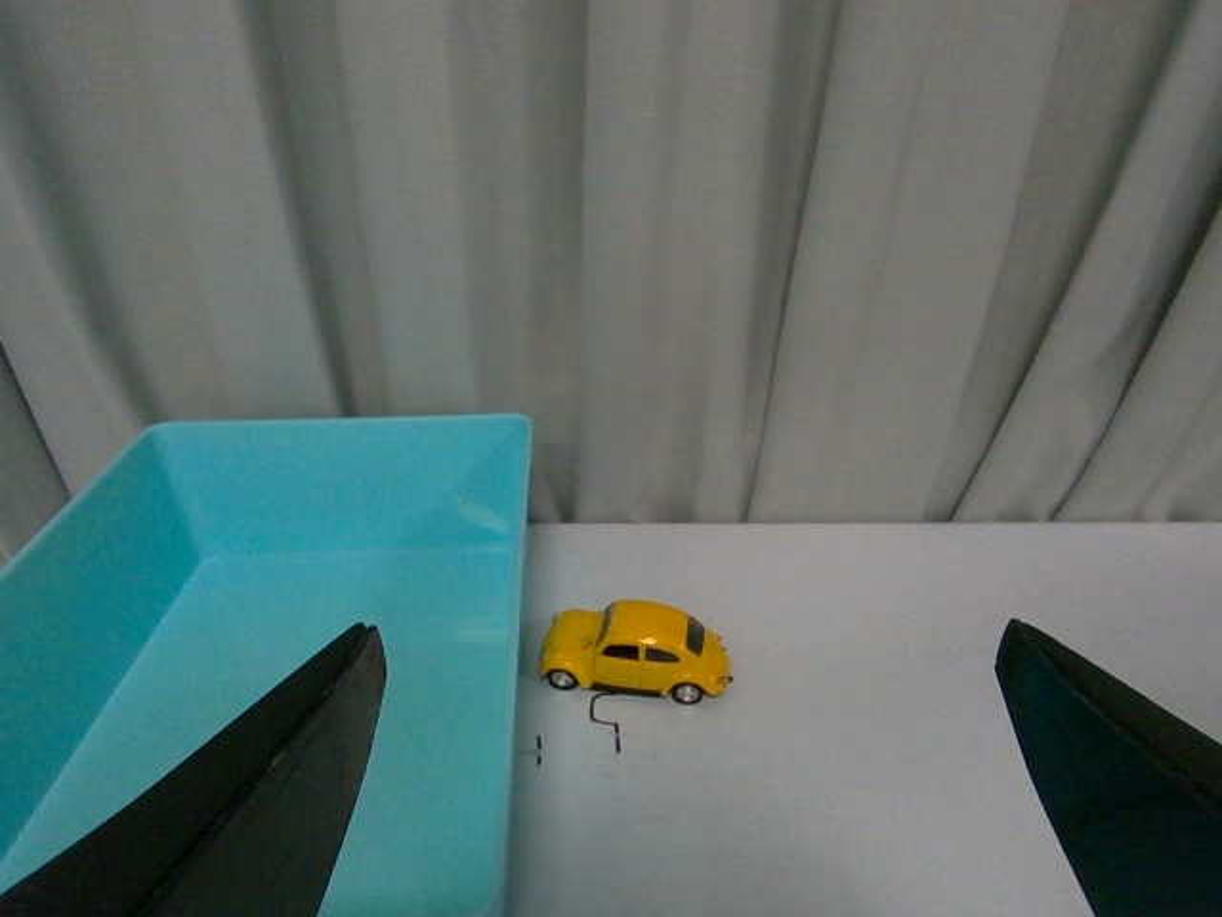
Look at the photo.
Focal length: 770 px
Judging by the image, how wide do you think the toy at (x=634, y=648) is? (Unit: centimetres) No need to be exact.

5

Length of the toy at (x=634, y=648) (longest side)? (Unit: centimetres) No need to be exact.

10

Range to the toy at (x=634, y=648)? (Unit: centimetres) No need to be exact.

41

